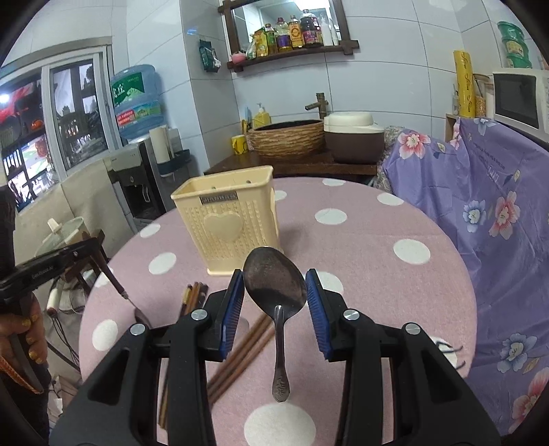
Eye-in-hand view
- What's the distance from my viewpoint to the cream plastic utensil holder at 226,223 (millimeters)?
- 285 mm.
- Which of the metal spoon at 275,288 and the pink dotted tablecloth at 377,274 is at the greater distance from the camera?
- The pink dotted tablecloth.
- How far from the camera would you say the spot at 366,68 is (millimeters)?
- 835 mm.
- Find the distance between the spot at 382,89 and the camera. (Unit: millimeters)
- 868 mm.
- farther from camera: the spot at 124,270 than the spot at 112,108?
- Nope.
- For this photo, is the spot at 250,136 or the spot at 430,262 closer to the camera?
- The spot at 430,262.
